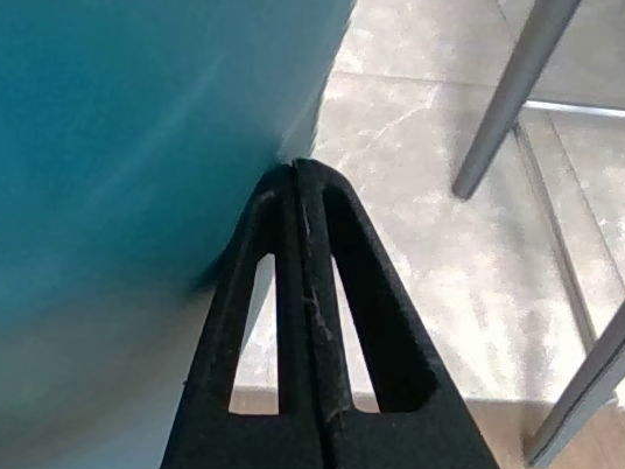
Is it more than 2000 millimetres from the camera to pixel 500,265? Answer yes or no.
no
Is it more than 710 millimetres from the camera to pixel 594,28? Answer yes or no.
yes
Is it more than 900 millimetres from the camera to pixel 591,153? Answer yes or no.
yes
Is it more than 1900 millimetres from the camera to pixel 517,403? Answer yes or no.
no
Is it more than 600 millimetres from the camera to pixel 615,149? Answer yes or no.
yes
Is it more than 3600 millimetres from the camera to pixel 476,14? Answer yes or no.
no
